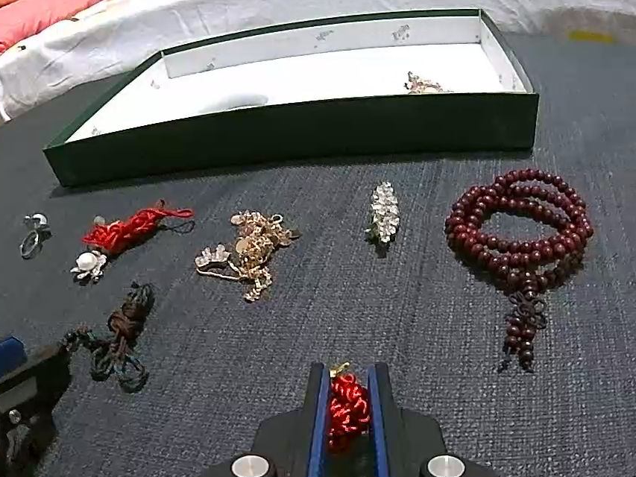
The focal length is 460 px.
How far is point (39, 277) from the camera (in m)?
0.22
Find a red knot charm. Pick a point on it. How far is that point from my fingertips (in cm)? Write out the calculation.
Where the fingertips would meet: at (353, 391), depth ≈ 12.9 cm
Red knot charm: at (348, 409), depth ≈ 12.2 cm
Forward = object depth - fingertip depth = 12.2 - 12.9 = -0.7 cm
Right of the fingertips ≈ -0.1 cm
Down from the fingertips ≈ 0.3 cm
Total distance = √(forward² + right² + down²) = √((-0.7)² + (-0.1)² + 0.3²) = 0.8 cm
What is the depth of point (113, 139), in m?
0.26
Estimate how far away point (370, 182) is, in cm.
23.6
